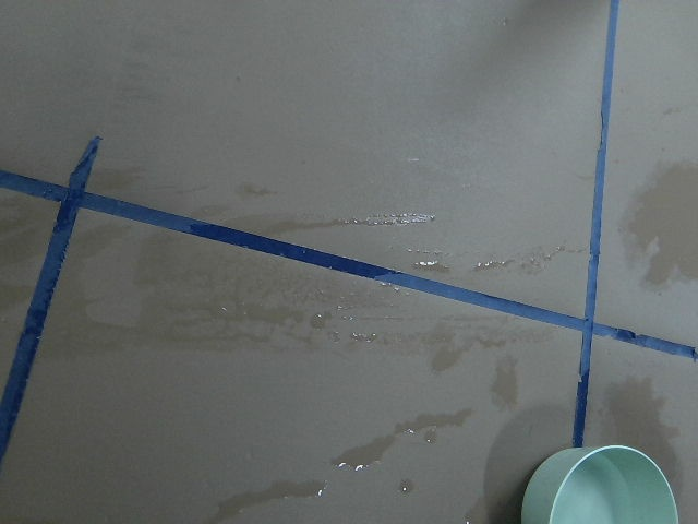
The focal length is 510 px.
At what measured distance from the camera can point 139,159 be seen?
0.320 m

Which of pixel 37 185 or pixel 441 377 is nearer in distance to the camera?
pixel 37 185

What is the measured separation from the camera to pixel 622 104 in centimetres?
46.8

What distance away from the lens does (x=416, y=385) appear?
364 millimetres

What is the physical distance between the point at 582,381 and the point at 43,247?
402 millimetres

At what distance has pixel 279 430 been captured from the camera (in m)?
0.329

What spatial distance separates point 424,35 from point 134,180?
24.9cm

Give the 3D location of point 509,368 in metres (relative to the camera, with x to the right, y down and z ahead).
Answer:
(0.124, 0.080, 0.392)

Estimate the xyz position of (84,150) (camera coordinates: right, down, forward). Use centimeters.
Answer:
(-16.2, -7.0, 31.0)

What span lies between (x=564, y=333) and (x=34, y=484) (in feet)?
1.248

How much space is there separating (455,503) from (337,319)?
15.8 centimetres

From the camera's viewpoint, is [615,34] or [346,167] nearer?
[346,167]

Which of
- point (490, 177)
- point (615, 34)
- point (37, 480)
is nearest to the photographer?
point (37, 480)

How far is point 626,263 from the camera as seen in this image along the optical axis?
1.461 feet

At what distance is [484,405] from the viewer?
1.250ft

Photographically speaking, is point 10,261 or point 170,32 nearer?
point 10,261

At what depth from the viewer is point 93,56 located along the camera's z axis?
318 millimetres

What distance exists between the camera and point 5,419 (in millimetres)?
280

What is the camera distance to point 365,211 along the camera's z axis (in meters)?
0.368

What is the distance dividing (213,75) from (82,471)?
25.8cm

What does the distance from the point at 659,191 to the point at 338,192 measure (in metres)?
0.315

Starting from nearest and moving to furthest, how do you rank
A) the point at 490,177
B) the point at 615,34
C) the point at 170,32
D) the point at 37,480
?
1. the point at 37,480
2. the point at 170,32
3. the point at 490,177
4. the point at 615,34

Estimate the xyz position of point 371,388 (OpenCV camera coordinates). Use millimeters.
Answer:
(15, 86, 353)
